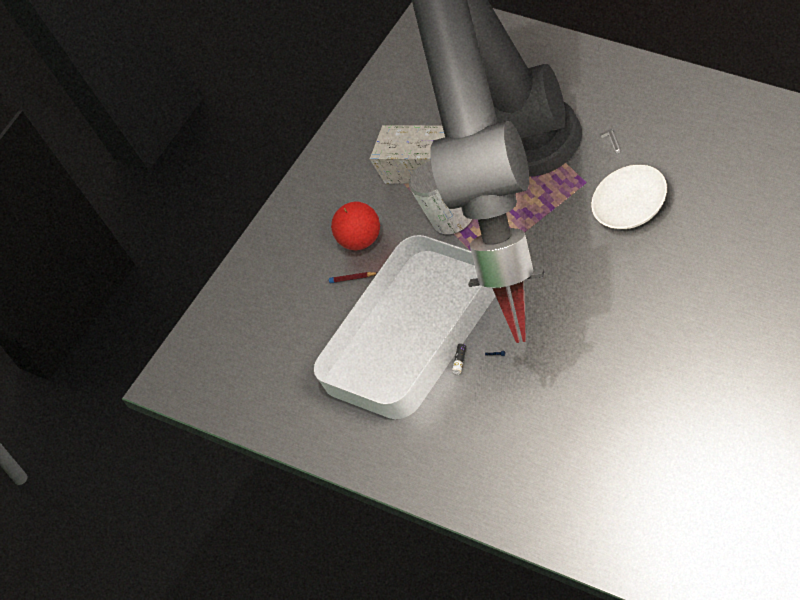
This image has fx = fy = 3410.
Query: Estimate the camera's range to the battery @ column 459, row 359.
Result: 5.34m, roughly.
Query: how far away is the tray @ column 404, row 328 from the camera in this shot
Result: It's roughly 5.44m from the lens.
Query: Please determine how far apart the tray @ column 404, row 328 and the bowl @ column 629, row 196 are.
Result: The distance is about 0.42m.
Query: Which of these is closer to the viewer: the point at column 134, row 129 or the point at column 453, row 39?
Result: The point at column 453, row 39 is nearer the lens.
Query: Based on this photo, what's the distance between the pencil @ column 351, row 277 and the point at column 343, row 385?
Result: Looks like 0.21m.
